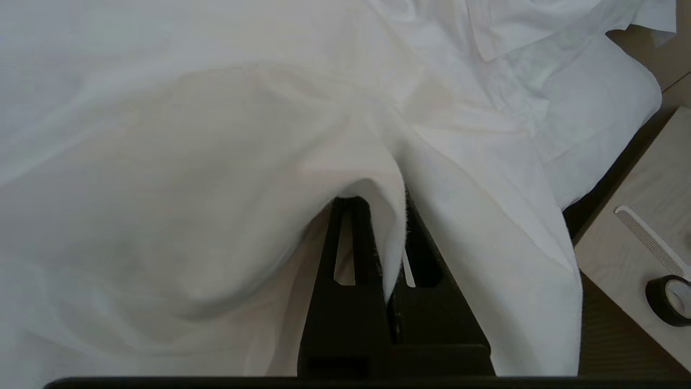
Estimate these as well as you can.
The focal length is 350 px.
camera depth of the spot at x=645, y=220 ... 20.0 in
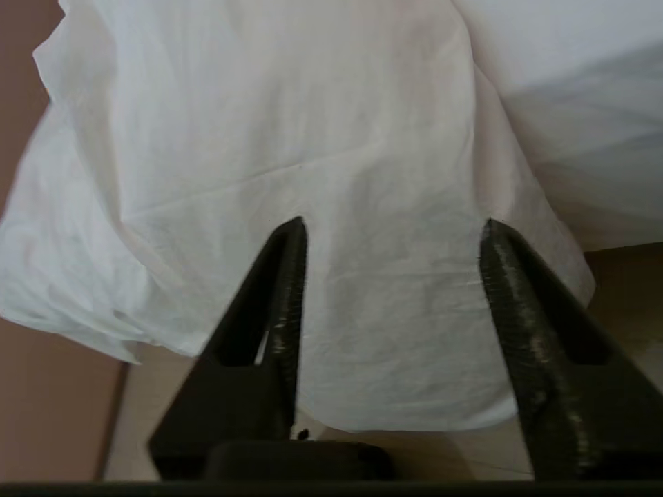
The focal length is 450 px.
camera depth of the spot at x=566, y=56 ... 8.8 in
